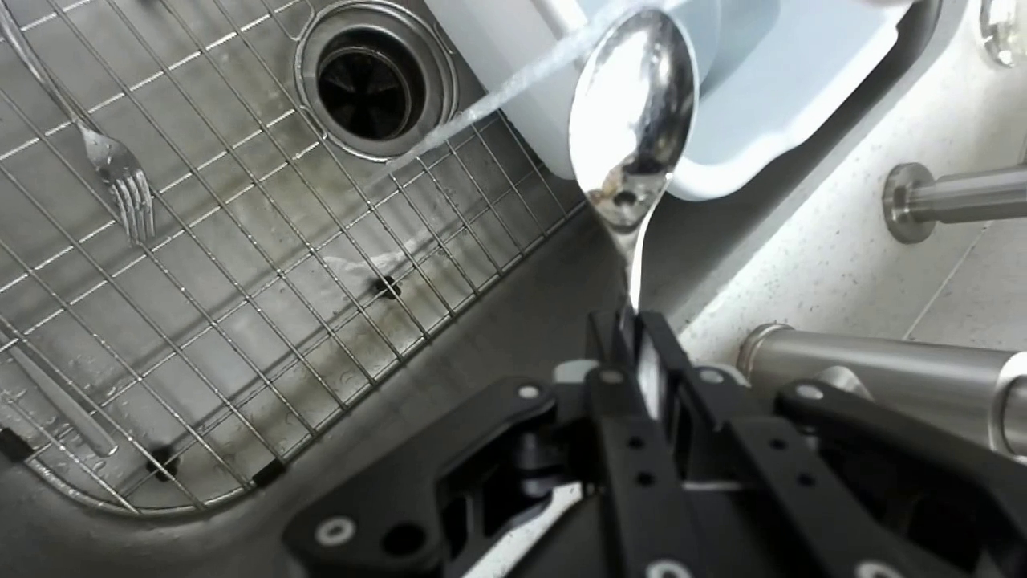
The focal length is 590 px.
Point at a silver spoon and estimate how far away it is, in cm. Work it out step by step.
Location: (634, 111)
Edge pixels: (569, 137), (673, 168)
Size in pixels = sqrt((673 - 569)^2 + (168 - 137)^2) = 109 px
Real size ≈ 3.0 cm
Distance from the camera = focal length * real size / size in pixels = 590 * 3.0 / 109 = 16.2 cm
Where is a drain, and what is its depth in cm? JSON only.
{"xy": [366, 89], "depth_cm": 46.1}
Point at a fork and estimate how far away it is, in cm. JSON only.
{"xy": [120, 176], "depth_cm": 36.9}
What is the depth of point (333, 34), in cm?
44.0
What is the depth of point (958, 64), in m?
0.415
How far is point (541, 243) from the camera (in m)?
0.513
